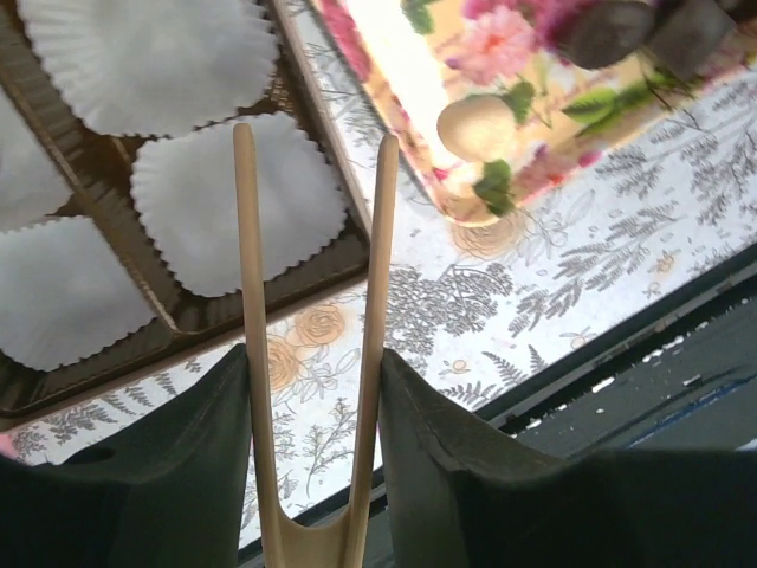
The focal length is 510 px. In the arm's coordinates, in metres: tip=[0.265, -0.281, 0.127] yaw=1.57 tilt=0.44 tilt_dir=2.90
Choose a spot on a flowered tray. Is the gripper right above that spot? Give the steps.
Flowered tray: at (435, 52)
Where the gripper would land: (296, 231)
Offset right in the image ≈ 0.063 m
Offset up in the image ≈ 0.079 m
Image right, in the arm's axes = (cos(yaw), sin(yaw)) = (cos(1.57), sin(1.57)) = (0.001, 1.000)
Image up, in the arm's axes = (-sin(yaw), cos(yaw)) = (-1.000, 0.001)
Move = offset right × image right + offset up × image up = 0.063 × (0.001, 1.000) + 0.079 × (-1.000, 0.001) = (-0.079, 0.063) m
Target = tip + move = (0.265, -0.281) + (-0.079, 0.063) = (0.186, -0.218) m
Length of the move = √((-0.079)² + 0.063²) = 0.101 m
Lined up (within 0.02 m)? 0.101 ≥ 0.02, so no
